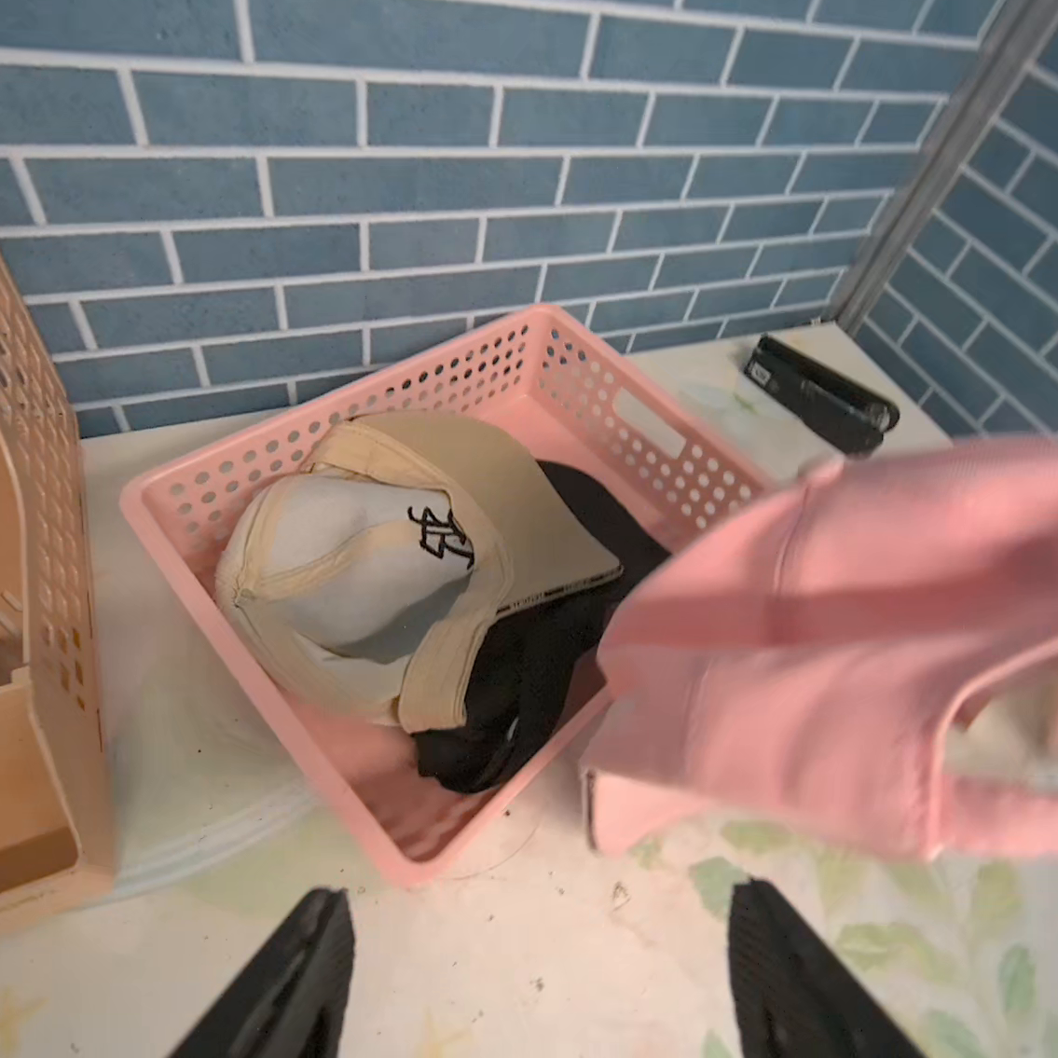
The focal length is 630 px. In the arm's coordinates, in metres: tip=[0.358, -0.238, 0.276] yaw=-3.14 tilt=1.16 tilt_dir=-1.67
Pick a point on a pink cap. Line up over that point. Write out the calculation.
Pink cap: at (910, 570)
Going straight down, the gripper lands at: (418, 1021)
Gap right in the picture ≈ 0.122 m
Gap up in the picture ≈ 0.093 m
Picture right, in the arm's axes = (cos(yaw), sin(yaw)) = (cos(-3.14), sin(-3.14)) = (-1.000, -0.002)
Picture up, in the arm's axes = (-sin(yaw), cos(yaw)) = (0.002, -1.000)
Move = gap right × picture right + gap up × picture up = 0.122 × (-1.000, -0.002) + 0.093 × (0.002, -1.000) = (-0.122, -0.093) m
Goal = tip + move = (0.358, -0.238) + (-0.122, -0.093) = (0.236, -0.331) m
Length of the move = √((-0.122)² + (-0.093)²) = 0.153 m
Lined up before the move (within 0.02 m)? 0.153 ≥ 0.02, so no
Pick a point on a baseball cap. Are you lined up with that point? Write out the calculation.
Baseball cap: at (419, 535)
Going straight down, the gripper lands at: (418, 1021)
Gap right in the picture ≈ -0.030 m
Gap up in the picture ≈ 0.220 m
Picture right, in the arm's axes = (cos(yaw), sin(yaw)) = (cos(-3.14), sin(-3.14)) = (-1.000, -0.002)
Picture up, in the arm's axes = (-sin(yaw), cos(yaw)) = (0.002, -1.000)
Move = gap right × picture right + gap up × picture up = -0.030 × (-1.000, -0.002) + 0.220 × (0.002, -1.000) = (0.030, -0.220) m
Goal = tip + move = (0.358, -0.238) + (0.030, -0.220) = (0.388, -0.458) m
Length of the move = √(0.030² + (-0.220)²) = 0.222 m
Lined up (within 0.02 m)? 0.222 ≥ 0.02, so no
